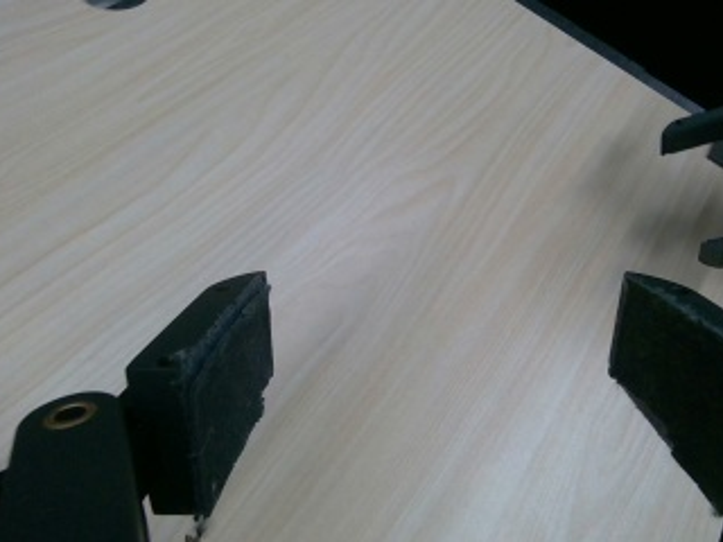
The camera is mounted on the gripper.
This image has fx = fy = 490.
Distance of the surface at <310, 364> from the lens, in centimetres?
25.6cm
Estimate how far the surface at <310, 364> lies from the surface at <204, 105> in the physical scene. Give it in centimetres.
19.0cm
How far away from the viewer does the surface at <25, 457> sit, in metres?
0.058m
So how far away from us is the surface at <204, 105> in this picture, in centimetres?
32.8cm
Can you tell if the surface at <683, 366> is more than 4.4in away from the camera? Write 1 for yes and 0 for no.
0
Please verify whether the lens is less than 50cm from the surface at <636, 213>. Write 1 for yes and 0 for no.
1
